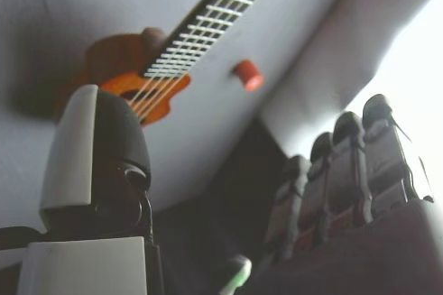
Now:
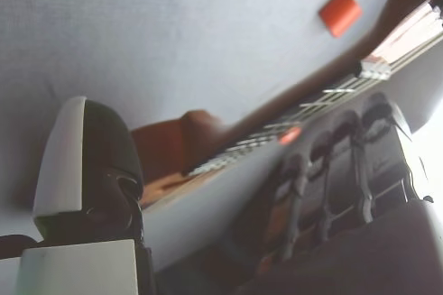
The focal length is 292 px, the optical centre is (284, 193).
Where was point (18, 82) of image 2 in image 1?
out of view
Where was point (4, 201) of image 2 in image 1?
[6, 103]
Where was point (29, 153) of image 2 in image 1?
[27, 60]
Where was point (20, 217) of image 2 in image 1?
[19, 123]
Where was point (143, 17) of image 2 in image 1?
out of view
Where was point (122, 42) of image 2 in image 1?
out of view
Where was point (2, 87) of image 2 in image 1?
out of view
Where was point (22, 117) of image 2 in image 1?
[22, 25]
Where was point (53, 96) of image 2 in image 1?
[46, 10]
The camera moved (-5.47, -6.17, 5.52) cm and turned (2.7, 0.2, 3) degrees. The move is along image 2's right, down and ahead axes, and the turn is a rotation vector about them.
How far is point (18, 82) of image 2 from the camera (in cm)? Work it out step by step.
Same point in image 1: out of view, so can't triangulate
Depth by eye: about 14.1 cm
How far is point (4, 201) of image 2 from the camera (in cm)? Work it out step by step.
Same point in image 1: (6, 103)
Lens distortion: too large to triangulate
Depth by eye: about 20.5 cm
